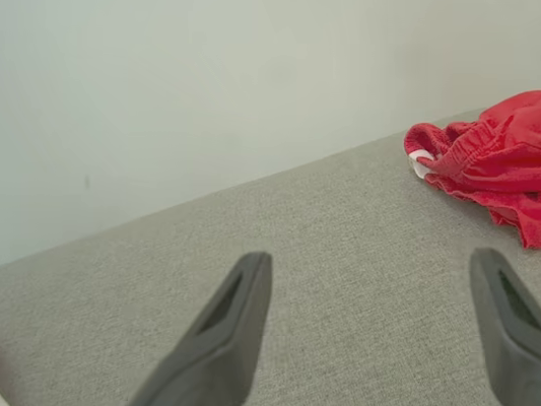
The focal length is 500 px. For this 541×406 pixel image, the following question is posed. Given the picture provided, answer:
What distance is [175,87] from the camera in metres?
0.646

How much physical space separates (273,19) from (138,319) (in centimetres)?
42.3

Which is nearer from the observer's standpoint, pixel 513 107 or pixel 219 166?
pixel 513 107

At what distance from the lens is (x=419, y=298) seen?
0.257 metres

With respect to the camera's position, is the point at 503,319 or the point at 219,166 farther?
the point at 219,166

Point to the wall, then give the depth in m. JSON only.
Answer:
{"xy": [144, 1], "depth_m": 0.612}

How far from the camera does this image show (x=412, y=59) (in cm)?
64.4

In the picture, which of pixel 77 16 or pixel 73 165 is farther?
pixel 73 165

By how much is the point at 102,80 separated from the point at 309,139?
0.809 feet

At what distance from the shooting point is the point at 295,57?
0.639 meters

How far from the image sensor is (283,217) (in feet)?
1.273

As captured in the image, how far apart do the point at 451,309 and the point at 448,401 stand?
57mm

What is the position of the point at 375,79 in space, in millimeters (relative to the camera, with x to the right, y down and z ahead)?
(135, -161, 651)

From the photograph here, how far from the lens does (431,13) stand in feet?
2.052

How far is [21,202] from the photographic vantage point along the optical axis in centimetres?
68.5

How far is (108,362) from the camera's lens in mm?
296

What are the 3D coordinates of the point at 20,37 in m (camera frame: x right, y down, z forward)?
(-0.261, -0.176, 0.620)

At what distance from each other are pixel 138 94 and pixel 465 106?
1.372ft
